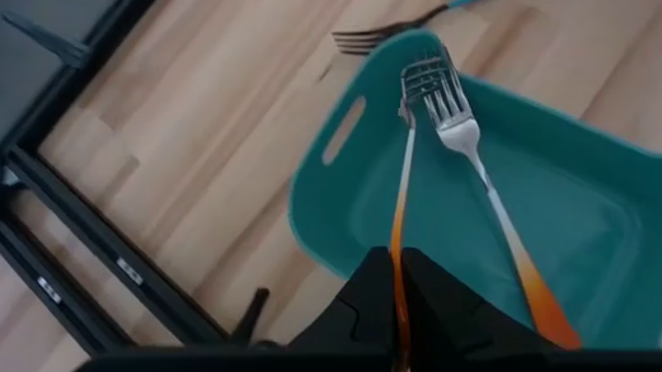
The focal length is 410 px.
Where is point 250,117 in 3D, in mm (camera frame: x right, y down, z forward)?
(-65, -56, 344)

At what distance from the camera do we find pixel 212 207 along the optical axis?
1.089ft

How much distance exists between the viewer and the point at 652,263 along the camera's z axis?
0.738 feet

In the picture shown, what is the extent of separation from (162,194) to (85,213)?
0.208ft

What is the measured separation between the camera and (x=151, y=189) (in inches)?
13.86

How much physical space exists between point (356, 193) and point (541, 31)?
182 millimetres

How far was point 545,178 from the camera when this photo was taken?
0.266 meters

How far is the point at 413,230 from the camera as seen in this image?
28.1 centimetres

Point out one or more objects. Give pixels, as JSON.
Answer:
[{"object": "orange-handled fork", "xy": [403, 194]}]

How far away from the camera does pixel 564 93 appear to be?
0.913 feet

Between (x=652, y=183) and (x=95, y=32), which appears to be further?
(x=95, y=32)

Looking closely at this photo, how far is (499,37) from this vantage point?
303 millimetres

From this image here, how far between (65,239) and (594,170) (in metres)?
0.410

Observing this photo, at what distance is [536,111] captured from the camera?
23.5cm

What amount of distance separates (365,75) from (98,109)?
0.896ft

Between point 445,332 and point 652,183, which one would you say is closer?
point 445,332

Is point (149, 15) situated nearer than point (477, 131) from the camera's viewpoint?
No

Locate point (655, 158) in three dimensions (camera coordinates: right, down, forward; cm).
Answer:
(17.3, -1.5, 20.6)
